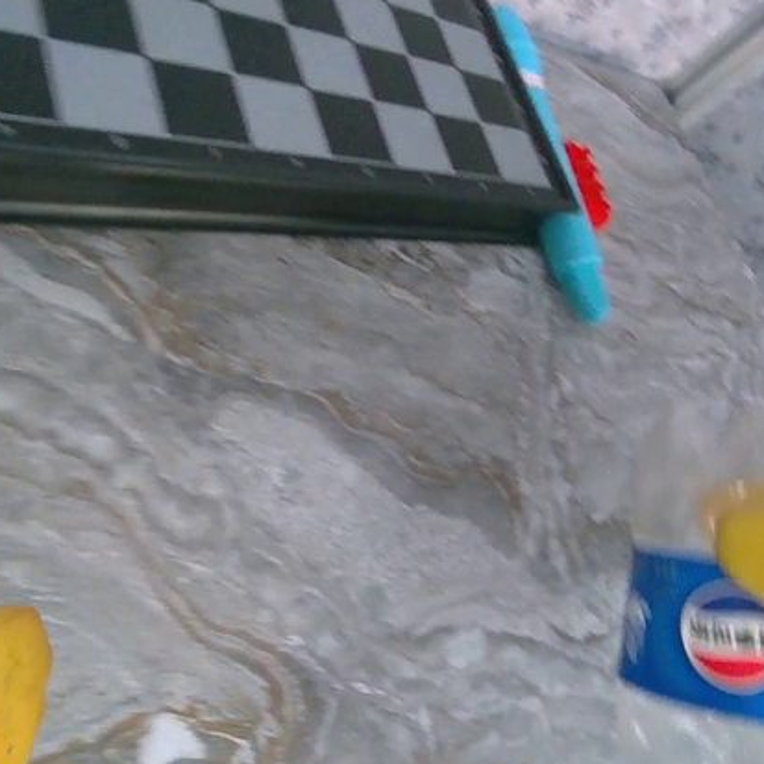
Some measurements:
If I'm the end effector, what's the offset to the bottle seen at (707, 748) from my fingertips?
right: 83 millimetres, down: 107 millimetres, forward: 65 millimetres
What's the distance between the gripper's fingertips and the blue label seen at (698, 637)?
139 millimetres
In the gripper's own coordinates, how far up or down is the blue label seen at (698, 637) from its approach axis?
down: 80 millimetres
